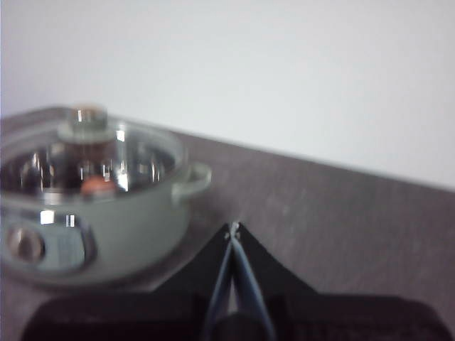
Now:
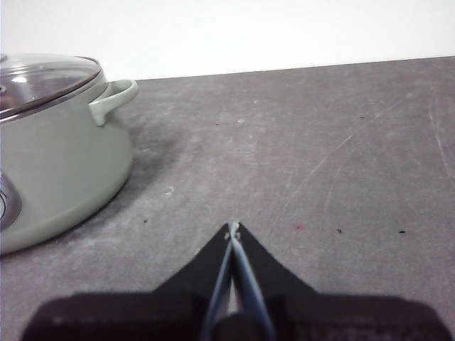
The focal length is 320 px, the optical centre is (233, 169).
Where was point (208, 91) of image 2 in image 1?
[263, 168]
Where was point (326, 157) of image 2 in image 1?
[356, 276]
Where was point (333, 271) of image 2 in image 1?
out of view
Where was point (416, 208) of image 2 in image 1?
out of view
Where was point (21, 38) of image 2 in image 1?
[119, 78]
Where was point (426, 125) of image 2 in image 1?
out of view
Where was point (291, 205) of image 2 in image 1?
hidden
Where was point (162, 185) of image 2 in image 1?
hidden
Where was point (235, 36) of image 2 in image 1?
[299, 125]
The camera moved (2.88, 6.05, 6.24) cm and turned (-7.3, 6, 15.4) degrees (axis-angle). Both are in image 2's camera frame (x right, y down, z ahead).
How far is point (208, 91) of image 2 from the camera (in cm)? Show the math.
Same point in image 1: (263, 168)
Lens distortion: small
With the camera's turn undone = (263, 168) rotated by (7.3, -6, -15.4) degrees = (223, 124)
Shift in y = 124 - 91 = 33 px
Pixels from centre = 124 - 169 = -45 px
Depth = (focal length × move down - pixels from centre × move ahead) / shift = (320 × 6.05 - (-45) × 6.24) / 33 = (1936 - (-280.8)) / 33 = 2216.8 / 33 = 67.2 cm
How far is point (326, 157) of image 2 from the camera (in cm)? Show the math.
Same point in image 1: (356, 276)
Lens distortion: small
With the camera's turn undone = (356, 276) rotated by (7.3, -6, -15.4) degrees = (333, 200)
Shift in y = 200 - 157 = 43 px
Pixels from centre = 200 - 169 = 31 px
Depth = (focal length × move down - pixels from centre × move ahead) / shift = (320 × 6.05 - 31 × 6.24) / 43 = (1936 - 193.44) / 43 = 1742.56 / 43 = 40.5 cm
